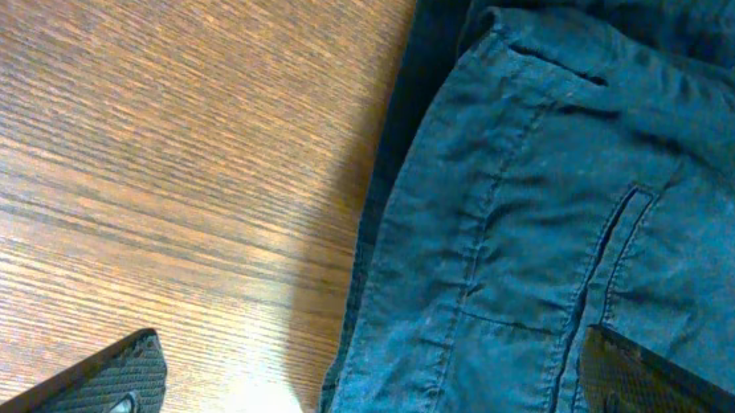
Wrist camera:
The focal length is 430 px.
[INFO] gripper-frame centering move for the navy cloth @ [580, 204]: right by 10 cm; down by 2 cm
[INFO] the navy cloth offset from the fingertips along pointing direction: 11 cm
